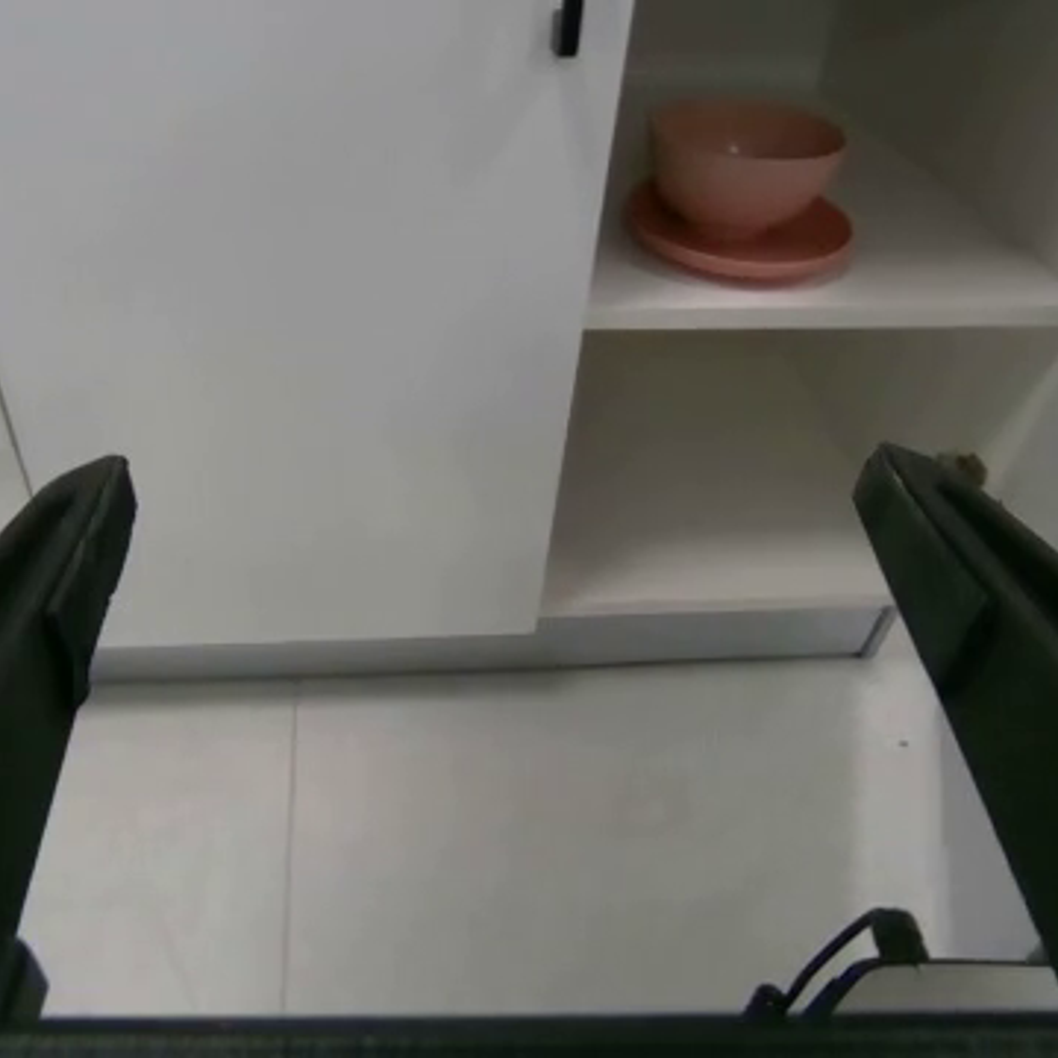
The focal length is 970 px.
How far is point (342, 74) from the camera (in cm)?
52.7
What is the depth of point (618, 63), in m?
0.533
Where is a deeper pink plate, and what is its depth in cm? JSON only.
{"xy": [800, 251], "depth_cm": 69.9}
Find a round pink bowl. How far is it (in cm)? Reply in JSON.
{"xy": [742, 177], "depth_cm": 67.4}
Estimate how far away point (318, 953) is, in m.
0.732
